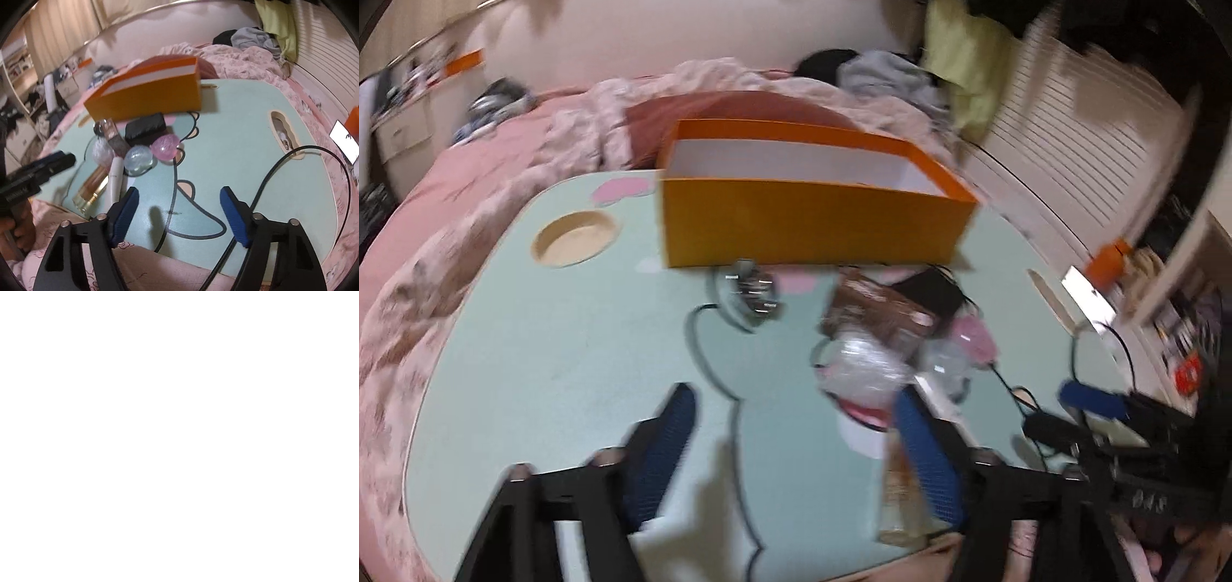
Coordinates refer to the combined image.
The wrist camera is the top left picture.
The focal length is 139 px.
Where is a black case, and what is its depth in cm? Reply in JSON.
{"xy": [146, 130], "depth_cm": 17.5}
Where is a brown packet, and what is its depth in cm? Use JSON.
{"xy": [115, 139], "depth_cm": 16.4}
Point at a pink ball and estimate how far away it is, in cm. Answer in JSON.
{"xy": [166, 148], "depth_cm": 16.5}
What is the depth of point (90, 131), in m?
0.272
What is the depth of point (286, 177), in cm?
11.7
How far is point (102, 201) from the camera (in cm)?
14.6
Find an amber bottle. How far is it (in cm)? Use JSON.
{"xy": [92, 192], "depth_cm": 14.6}
